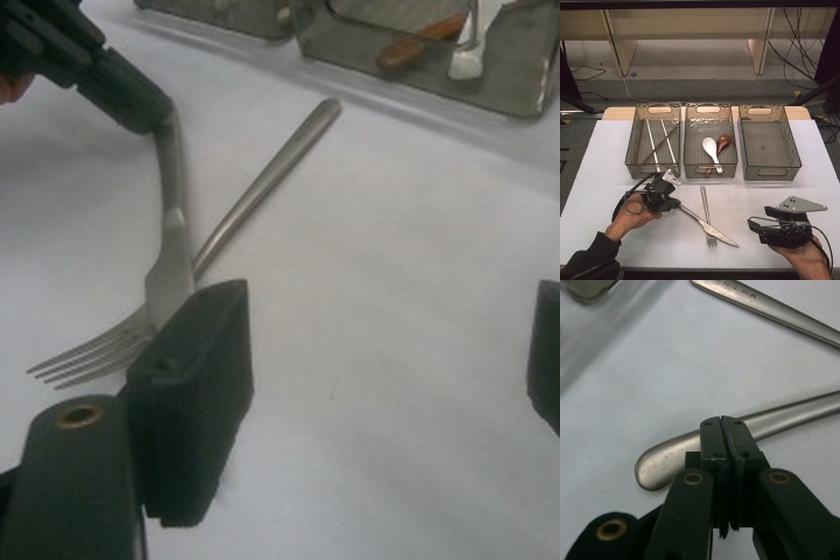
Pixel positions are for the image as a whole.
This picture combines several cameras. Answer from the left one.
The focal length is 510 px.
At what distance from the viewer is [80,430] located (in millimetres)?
66

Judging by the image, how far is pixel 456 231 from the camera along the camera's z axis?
8.01 inches

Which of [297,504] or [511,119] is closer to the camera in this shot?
[297,504]

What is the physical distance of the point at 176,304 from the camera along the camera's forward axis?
0.215 metres

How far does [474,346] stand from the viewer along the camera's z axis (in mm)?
173

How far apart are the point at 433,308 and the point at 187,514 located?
13.5 cm

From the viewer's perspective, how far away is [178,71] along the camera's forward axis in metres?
0.326

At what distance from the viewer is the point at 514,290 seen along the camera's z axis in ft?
0.596

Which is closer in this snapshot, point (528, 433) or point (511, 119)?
point (528, 433)

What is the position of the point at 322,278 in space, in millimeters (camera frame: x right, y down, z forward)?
(18, -1, 207)

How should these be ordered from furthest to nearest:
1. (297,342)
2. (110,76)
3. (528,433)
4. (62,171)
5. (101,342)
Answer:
1. (62,171)
2. (110,76)
3. (101,342)
4. (297,342)
5. (528,433)

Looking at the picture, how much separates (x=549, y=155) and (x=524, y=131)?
0.74 inches

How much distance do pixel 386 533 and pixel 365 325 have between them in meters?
0.072

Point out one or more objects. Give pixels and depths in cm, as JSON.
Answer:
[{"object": "knife", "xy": [169, 251], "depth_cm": 23.6}]

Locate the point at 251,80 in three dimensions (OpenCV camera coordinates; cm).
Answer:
(-1.6, -11.7, 30.2)

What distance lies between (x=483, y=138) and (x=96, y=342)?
194 millimetres

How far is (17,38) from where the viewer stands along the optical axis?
0.744ft

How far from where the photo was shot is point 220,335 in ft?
0.265
